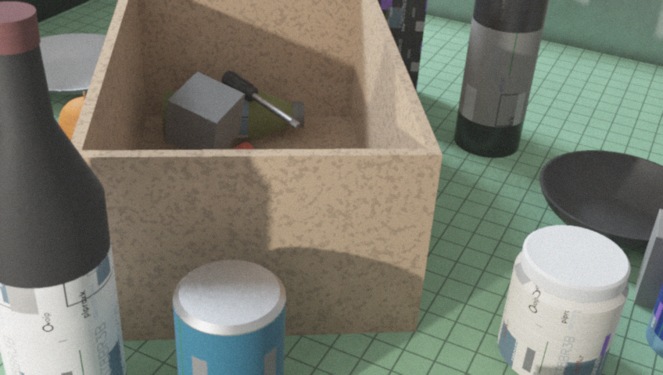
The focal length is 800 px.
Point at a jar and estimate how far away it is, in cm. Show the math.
Position in the image: (564, 302)
Edges: (508, 291), (620, 316)
Size in pixels = sqrt((620 - 508)^2 + (316 - 291)^2) = 115 px
Real size: about 8.1 cm
Depth = focal length * real size / size in pixels = 800 * 8.1 / 115 = 56.3 cm
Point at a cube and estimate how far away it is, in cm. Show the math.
Position in the image: (203, 115)
Edges: (167, 107), (241, 118)
Size in pixels = sqrt((241 - 167)^2 + (118 - 107)^2) = 75 px
Real size: about 7.9 cm
Depth = focal length * real size / size in pixels = 800 * 7.9 / 75 = 84.3 cm
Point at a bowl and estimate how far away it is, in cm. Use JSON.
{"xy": [605, 194], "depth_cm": 84.8}
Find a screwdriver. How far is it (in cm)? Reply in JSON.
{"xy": [254, 96], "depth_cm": 86.4}
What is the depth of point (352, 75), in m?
0.940
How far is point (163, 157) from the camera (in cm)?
55.0
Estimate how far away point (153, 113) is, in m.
0.941
